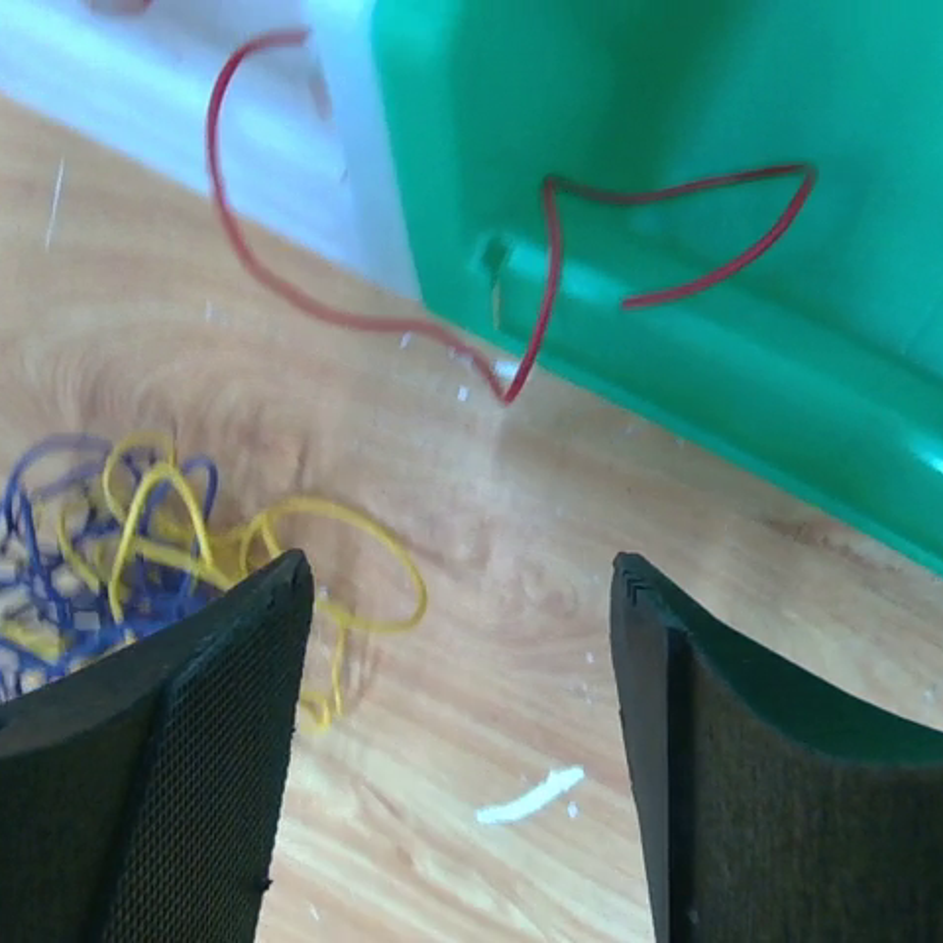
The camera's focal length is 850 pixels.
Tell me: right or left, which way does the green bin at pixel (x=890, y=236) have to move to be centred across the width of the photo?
left
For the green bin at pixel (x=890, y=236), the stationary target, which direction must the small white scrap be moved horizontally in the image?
right
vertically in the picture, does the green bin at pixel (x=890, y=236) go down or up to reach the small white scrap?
down
